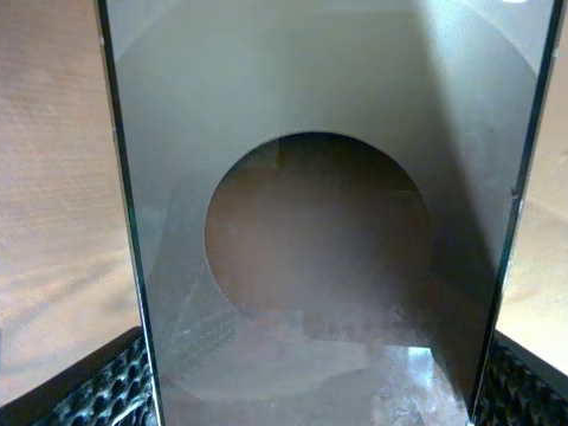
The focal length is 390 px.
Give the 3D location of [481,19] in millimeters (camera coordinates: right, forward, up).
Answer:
(35, 65, 34)

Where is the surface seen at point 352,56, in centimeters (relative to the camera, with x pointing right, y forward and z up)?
(1.3, 6.9, 2.9)

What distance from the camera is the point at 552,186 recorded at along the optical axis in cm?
72.6

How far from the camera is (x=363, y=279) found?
3.22 inches

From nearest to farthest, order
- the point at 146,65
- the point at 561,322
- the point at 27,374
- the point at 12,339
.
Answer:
1. the point at 146,65
2. the point at 12,339
3. the point at 27,374
4. the point at 561,322

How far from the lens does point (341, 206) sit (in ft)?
0.258

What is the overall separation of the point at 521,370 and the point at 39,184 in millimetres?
221

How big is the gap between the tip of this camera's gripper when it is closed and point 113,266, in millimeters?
234

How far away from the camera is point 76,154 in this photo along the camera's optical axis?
0.214 m

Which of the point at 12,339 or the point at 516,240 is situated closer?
the point at 12,339

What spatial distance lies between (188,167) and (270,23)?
1.23 inches

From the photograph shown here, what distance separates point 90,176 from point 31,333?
10.9 cm

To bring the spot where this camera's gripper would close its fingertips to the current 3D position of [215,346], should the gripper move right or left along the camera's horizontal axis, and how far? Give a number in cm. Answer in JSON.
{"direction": "left", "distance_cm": 2.3}

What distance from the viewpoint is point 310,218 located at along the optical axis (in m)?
0.080

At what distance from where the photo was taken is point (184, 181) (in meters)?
0.079

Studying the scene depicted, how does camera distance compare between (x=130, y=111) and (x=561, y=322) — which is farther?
(x=561, y=322)

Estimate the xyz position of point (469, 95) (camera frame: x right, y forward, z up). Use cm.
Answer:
(3.5, 6.9, 2.2)

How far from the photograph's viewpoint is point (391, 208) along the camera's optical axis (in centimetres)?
7.8

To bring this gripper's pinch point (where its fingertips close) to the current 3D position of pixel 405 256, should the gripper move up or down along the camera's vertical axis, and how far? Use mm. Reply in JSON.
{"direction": "up", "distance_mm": 25}

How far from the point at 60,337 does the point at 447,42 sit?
30.4 centimetres

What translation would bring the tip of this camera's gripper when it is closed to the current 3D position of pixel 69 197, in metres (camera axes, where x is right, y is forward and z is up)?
(-0.126, 0.129, 0.043)

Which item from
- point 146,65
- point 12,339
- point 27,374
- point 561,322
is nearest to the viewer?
point 146,65

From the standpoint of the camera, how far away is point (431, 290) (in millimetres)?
81

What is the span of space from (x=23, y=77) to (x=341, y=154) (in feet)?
0.533

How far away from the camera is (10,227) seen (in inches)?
8.00

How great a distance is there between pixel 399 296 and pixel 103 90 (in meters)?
0.193
